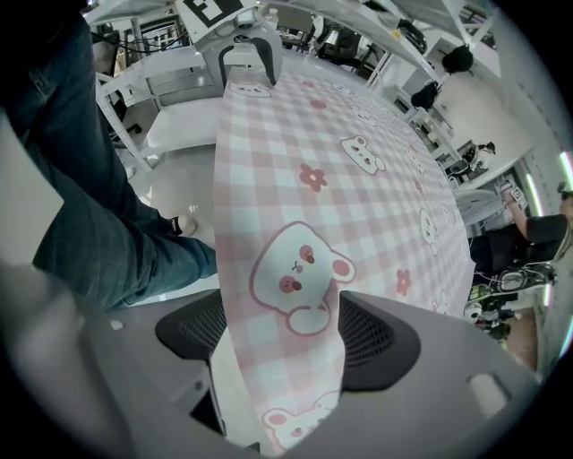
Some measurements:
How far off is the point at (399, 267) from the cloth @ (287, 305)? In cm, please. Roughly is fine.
15 centimeters.
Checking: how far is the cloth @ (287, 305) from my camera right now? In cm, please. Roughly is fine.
10 centimeters.
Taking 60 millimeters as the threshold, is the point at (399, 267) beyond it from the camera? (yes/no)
Yes.
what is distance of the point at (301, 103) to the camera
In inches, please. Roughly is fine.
8 inches.
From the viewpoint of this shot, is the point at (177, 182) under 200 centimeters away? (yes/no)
Yes.
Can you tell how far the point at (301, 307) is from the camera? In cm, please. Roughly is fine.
10 centimeters.
